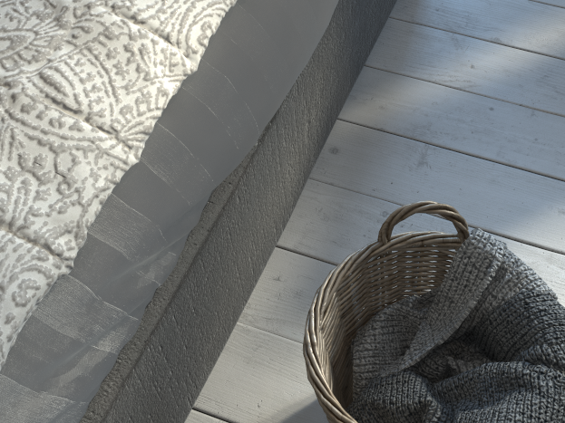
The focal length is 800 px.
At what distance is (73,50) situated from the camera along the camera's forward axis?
0.88 m

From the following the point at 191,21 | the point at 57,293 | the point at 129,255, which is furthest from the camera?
the point at 191,21

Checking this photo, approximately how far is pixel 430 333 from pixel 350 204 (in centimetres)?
42

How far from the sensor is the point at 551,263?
4.45 ft

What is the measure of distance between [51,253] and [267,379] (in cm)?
58

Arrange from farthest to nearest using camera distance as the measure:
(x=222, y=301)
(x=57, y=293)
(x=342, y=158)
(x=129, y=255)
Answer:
1. (x=342, y=158)
2. (x=222, y=301)
3. (x=129, y=255)
4. (x=57, y=293)

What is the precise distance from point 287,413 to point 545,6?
1068mm

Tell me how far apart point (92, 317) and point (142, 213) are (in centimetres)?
12

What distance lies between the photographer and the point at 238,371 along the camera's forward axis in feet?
4.22

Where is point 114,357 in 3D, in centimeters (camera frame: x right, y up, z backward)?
(-18, -16, -89)

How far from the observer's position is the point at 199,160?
943mm

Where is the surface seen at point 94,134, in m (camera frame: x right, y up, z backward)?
(-0.19, 0.08, -0.84)

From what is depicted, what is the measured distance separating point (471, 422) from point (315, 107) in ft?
2.05

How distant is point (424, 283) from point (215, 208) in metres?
0.31

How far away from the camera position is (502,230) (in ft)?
4.59

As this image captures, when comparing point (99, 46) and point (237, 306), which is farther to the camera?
point (237, 306)

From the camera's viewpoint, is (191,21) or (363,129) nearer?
(191,21)

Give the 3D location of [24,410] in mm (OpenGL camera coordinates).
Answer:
(-239, -185, -778)

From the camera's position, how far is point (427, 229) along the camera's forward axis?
1.41 m

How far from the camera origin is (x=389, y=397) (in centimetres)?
103

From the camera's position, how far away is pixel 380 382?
106cm

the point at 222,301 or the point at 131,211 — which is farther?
the point at 222,301

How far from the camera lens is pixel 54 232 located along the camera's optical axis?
2.58 feet
